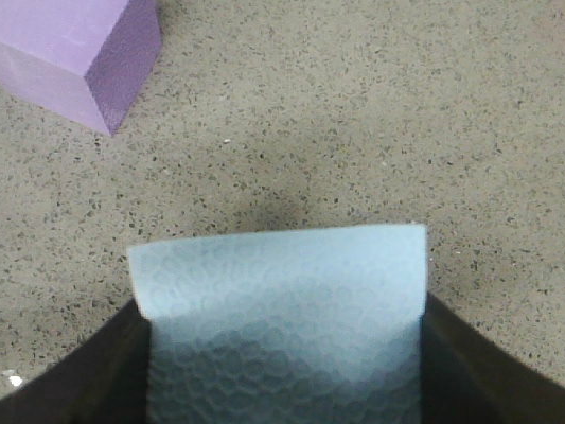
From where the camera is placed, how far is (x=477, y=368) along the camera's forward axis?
0.269ft

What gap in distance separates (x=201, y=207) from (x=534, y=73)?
0.698 ft

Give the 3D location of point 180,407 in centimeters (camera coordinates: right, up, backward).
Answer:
(-1.9, -3.7, -9.9)

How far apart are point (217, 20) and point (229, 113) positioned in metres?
0.058

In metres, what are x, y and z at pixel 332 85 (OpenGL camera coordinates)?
(0.028, 0.071, -0.292)

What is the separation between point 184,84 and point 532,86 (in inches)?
7.97

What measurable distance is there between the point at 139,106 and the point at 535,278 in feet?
0.744

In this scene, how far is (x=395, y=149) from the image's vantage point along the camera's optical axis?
0.286 metres

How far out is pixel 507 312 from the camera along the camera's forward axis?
0.876ft

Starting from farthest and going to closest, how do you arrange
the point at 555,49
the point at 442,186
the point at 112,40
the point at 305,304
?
the point at 555,49 > the point at 442,186 > the point at 112,40 > the point at 305,304

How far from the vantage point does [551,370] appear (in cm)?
26.2

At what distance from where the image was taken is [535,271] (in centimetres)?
27.5

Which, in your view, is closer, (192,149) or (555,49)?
(192,149)

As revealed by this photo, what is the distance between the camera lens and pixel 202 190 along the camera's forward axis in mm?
266

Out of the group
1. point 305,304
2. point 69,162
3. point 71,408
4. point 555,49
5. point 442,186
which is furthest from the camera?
point 555,49

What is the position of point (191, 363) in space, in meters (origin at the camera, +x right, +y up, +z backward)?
(-0.017, -0.029, -0.100)

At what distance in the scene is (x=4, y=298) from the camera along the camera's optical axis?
0.240 metres

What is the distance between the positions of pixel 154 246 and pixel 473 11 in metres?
0.290

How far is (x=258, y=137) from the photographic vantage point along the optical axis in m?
0.278

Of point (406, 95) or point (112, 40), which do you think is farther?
point (406, 95)

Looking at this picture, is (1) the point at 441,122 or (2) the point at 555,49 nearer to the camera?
(1) the point at 441,122

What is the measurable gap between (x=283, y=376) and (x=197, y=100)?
20.7 cm

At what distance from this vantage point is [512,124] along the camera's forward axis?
299mm
